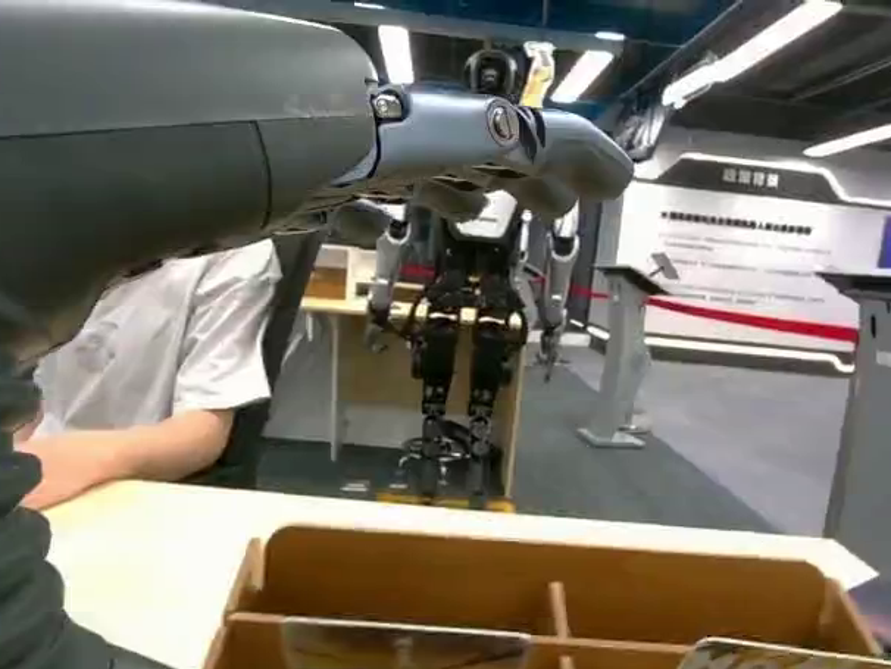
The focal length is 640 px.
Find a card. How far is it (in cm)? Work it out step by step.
Pixel: (419, 665)
Edges: (287, 661), (524, 661)
Span in the image = 524 - 287 = 237 px
Actual span ≈ 5.6 cm
Distance from the camera = focal length · actual span / span in the image = 640 · 5.6 / 237 = 15.1 cm
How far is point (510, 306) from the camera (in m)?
2.171
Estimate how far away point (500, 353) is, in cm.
223.3
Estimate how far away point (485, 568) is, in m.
0.216
